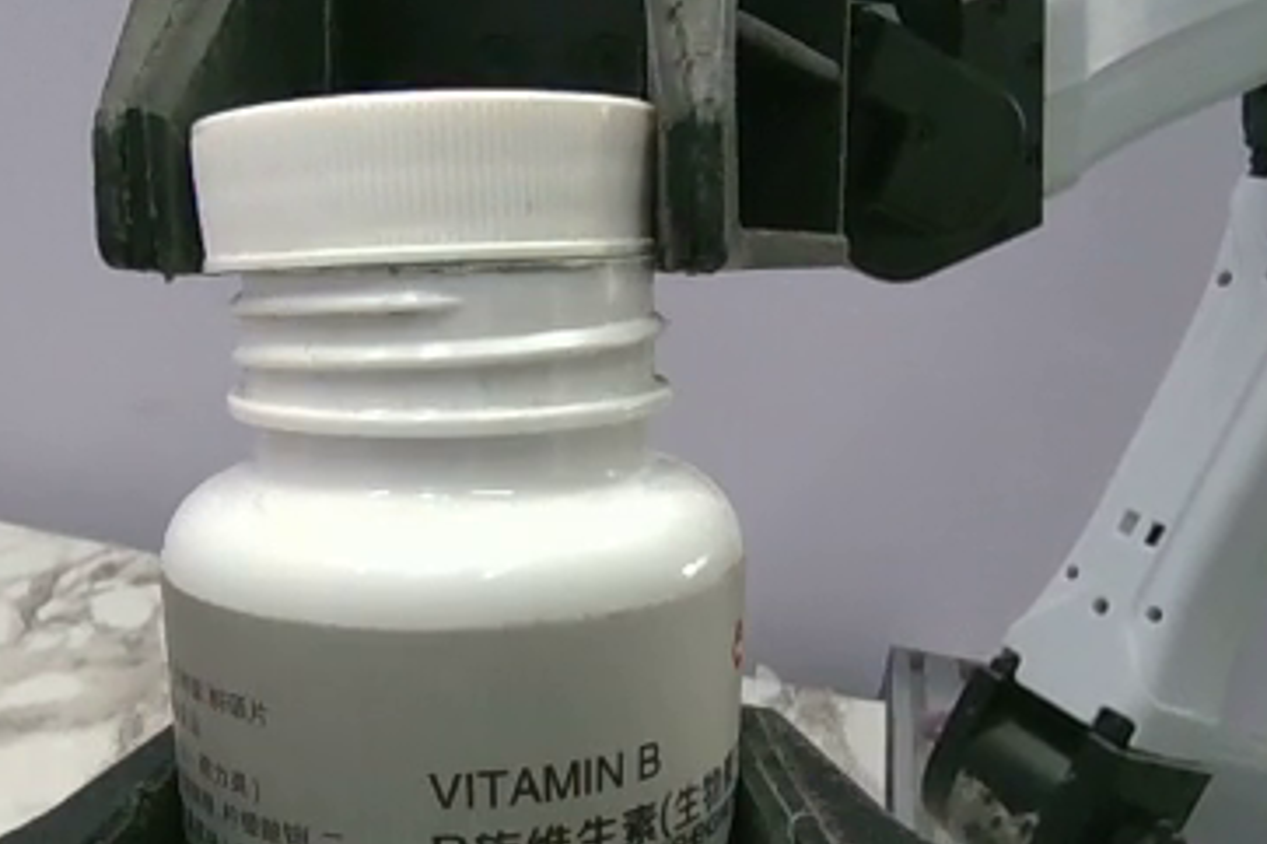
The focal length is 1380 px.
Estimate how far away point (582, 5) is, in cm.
17.5
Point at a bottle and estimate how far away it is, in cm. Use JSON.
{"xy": [453, 604], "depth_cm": 9.9}
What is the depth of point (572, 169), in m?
0.100
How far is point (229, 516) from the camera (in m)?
0.107
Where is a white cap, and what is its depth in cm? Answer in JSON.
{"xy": [463, 173], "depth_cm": 9.7}
